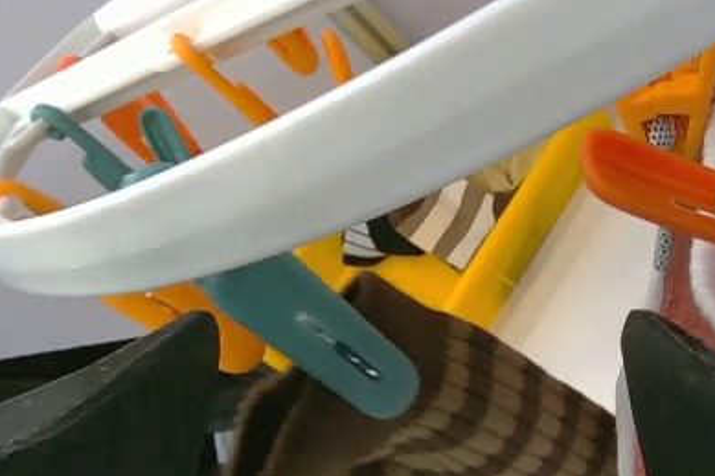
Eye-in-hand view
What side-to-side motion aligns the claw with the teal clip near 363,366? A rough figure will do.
13 mm left
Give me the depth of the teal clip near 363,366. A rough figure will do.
about 154 mm
